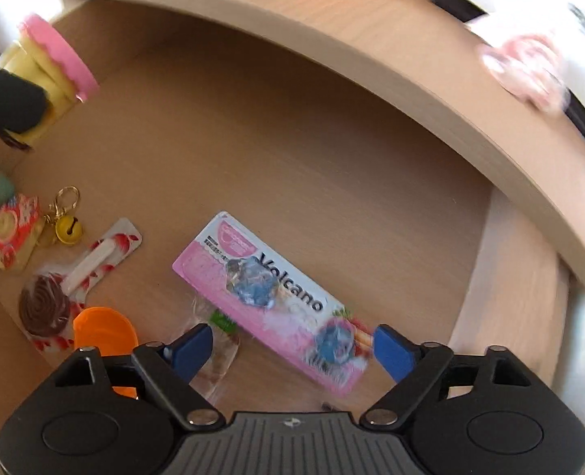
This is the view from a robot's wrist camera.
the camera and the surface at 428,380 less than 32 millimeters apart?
no

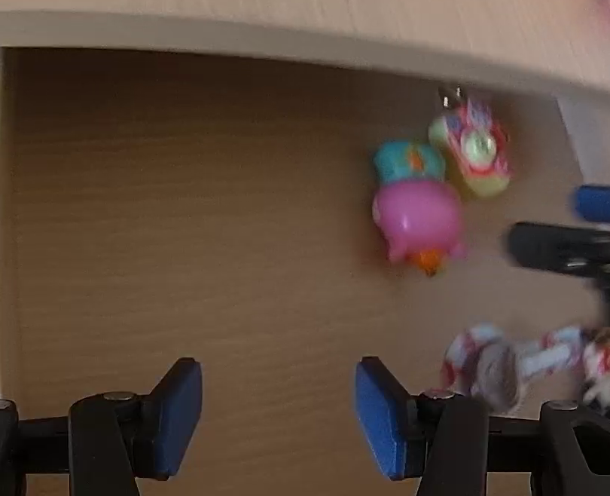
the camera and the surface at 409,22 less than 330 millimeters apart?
yes

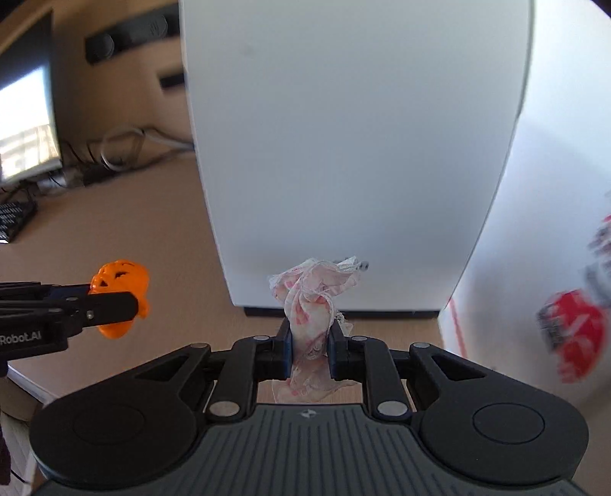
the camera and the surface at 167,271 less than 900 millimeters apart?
yes

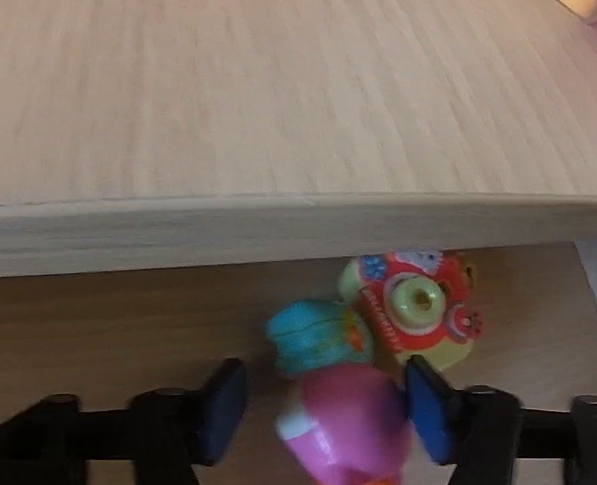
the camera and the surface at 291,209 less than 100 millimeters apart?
yes

